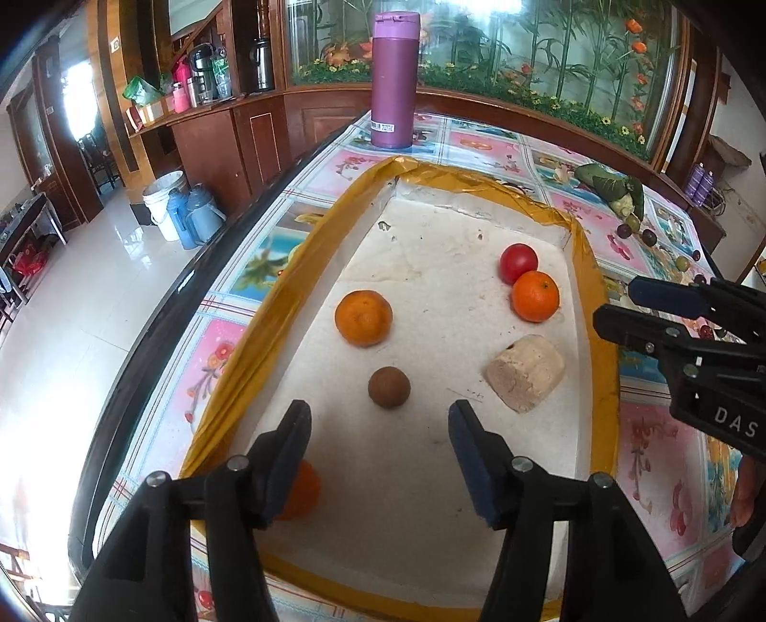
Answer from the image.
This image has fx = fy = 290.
### Does the purple flask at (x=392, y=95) miss out on being the more distant of it and the red fruit at (x=517, y=260) from the lens?
a) yes
b) no
b

### Splitting the image down the middle, would the left piece hold more or less of the pale chunk than the right piece?
a) more
b) less
b

### Would a person facing the camera see the pale chunk to the left of the orange at (x=363, y=314)?
a) yes
b) no
a

### Compared with the red fruit at (x=517, y=260), does the pale chunk have more room between it and the photo's bottom edge?
a) yes
b) no
b

### Which direction would be a mistaken instruction for sliding from the orange at (x=363, y=314) over to the red fruit at (x=517, y=260) in this image, left or right?
a) left
b) right
a

### In a depth map where nearer surfaces are rendered brighter, which of the red fruit at (x=517, y=260) or the purple flask would appear darker?
a) the red fruit
b) the purple flask
b

